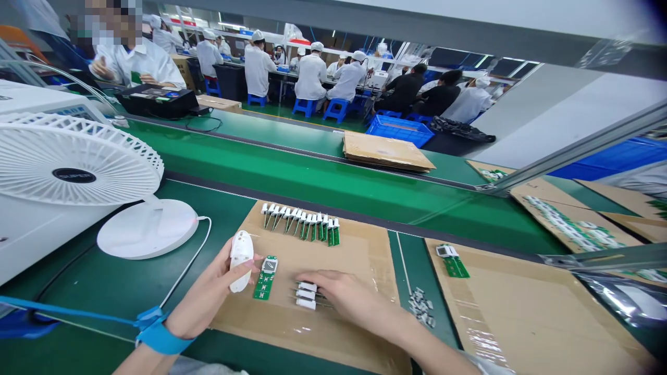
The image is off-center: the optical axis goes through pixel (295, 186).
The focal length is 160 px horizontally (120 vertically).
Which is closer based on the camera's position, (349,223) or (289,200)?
(349,223)

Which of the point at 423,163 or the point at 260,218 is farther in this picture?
the point at 423,163

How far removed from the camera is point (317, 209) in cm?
47.0

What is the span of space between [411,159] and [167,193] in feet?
2.900

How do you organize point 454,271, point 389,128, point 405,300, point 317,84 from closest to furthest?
point 405,300 < point 454,271 < point 389,128 < point 317,84

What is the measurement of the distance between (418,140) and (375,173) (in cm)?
146.7

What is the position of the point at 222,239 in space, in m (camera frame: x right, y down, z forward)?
(-0.168, 0.162, 0.372)

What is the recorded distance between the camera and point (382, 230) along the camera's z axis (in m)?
0.431

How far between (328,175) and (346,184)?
0.081 metres

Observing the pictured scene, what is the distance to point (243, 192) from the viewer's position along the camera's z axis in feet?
1.566

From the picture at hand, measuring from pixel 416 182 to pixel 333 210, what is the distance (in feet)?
1.702

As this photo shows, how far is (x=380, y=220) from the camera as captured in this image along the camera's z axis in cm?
45.7

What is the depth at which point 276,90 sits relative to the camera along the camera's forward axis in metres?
3.959

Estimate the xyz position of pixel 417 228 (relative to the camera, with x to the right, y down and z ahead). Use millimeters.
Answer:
(339, 160, 453)

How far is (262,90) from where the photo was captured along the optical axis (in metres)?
3.303

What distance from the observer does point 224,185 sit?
48.8cm

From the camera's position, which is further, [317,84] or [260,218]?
[317,84]

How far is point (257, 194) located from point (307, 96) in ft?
10.692

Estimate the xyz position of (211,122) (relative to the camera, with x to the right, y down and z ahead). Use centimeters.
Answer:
(-43.9, -44.0, 84.9)

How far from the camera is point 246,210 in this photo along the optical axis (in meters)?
0.428

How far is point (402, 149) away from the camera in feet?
2.417

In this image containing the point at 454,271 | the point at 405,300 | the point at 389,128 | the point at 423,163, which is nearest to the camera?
the point at 405,300

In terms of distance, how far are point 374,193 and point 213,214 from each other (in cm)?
51.0
